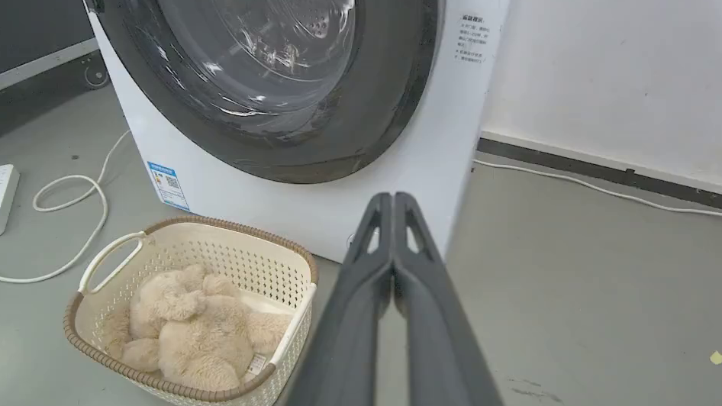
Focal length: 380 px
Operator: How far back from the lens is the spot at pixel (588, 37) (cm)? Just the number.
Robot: 75.5
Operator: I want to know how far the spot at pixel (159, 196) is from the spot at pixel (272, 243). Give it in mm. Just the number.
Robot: 360
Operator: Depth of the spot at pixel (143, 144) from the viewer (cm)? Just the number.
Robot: 70.3
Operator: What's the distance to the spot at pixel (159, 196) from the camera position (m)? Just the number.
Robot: 0.798
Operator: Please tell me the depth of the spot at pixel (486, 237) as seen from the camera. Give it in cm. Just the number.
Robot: 80.5
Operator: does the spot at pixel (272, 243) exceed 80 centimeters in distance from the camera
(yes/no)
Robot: No
